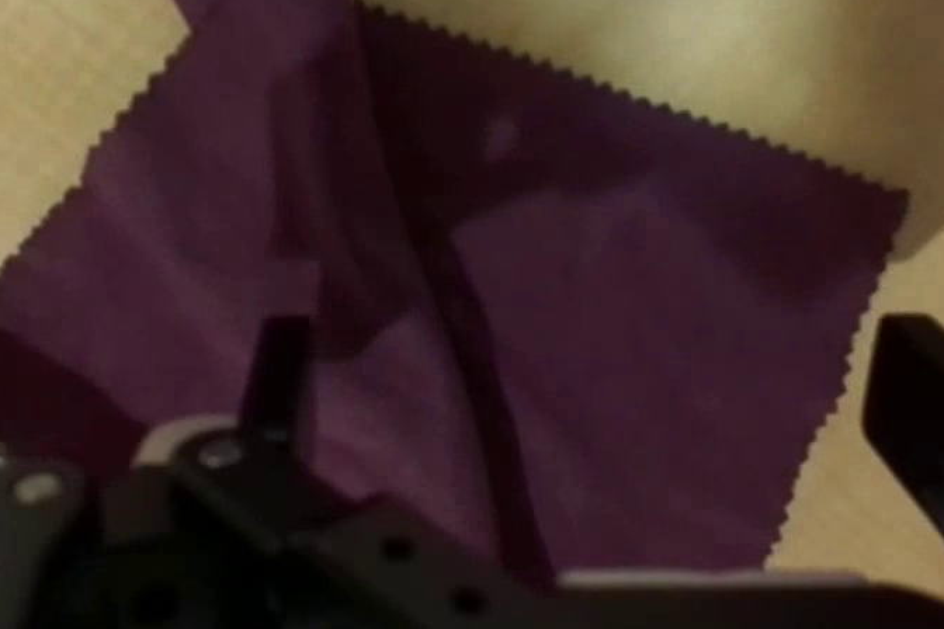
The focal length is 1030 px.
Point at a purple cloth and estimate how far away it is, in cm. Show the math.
Location: (576, 270)
Edge pixels: (114, 127), (836, 398)
Size in pixels = sqrt((836 - 114)^2 + (398 - 127)^2) = 771 px
True size ≈ 14.2 cm
Depth = focal length * true size / size in pixels = 1030 * 14.2 / 771 = 19.0 cm
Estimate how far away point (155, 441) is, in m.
0.12
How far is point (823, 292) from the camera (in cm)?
19.2
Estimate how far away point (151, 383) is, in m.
0.18
